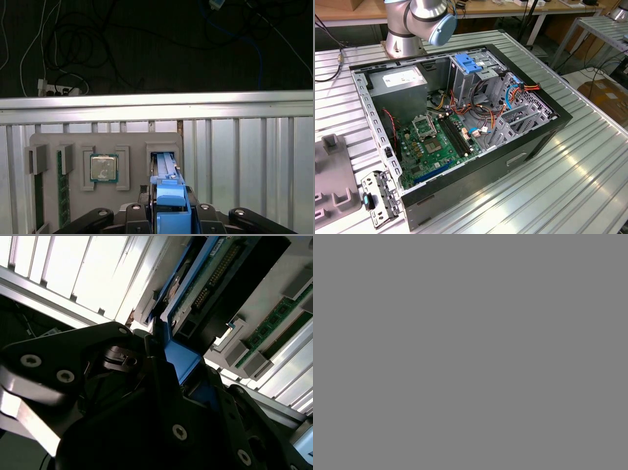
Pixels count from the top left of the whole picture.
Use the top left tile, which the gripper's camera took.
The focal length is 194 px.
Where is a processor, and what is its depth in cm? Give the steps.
Pixel: (103, 168)
Endpoints: (90, 168), (117, 168)
Apparent size = 117 - 90 = 27 px
Physical size ≈ 3.6 cm
Distance = focal length * physical size / apparent size = 194 * 3.6 / 27 = 25.9 cm
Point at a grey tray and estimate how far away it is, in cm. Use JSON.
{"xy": [132, 141], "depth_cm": 26.3}
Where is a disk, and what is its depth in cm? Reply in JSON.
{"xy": [164, 163], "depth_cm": 19.4}
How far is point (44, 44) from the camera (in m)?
1.09
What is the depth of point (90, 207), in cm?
26.5
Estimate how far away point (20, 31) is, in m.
1.09
